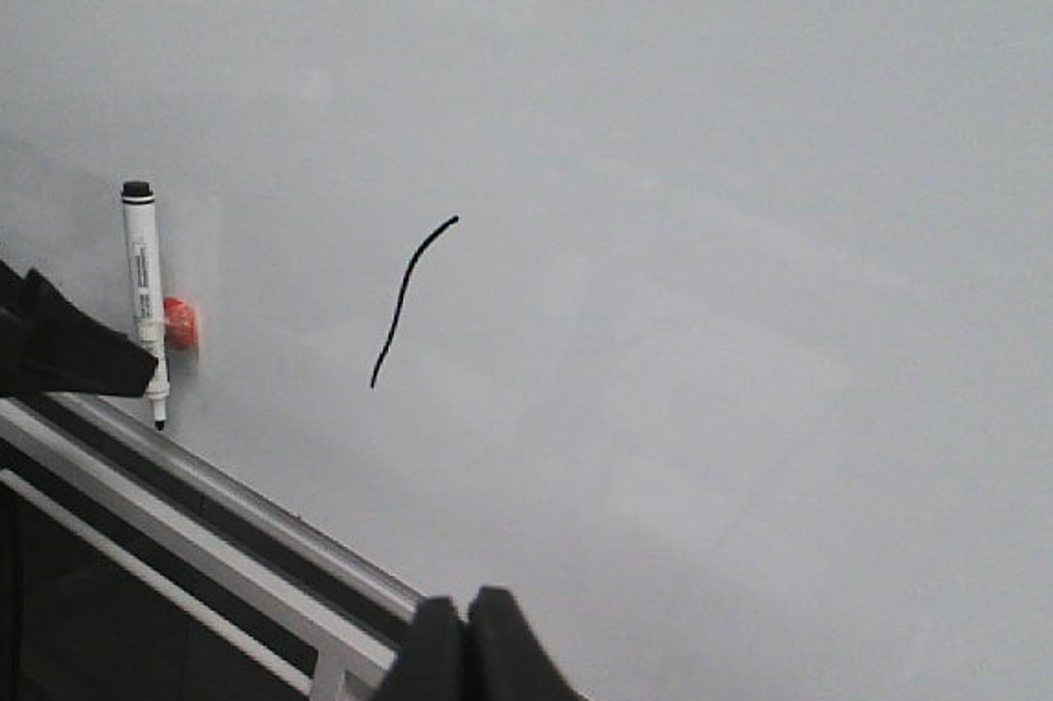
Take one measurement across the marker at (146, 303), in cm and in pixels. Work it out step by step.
True size: about 14.0 cm
Endpoints: (136, 180), (158, 430)
Apparent size = sqrt((158 - 136)^2 + (430 - 180)^2) = 251 px
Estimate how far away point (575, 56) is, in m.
0.330
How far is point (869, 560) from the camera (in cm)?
33.2
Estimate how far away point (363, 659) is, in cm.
49.0
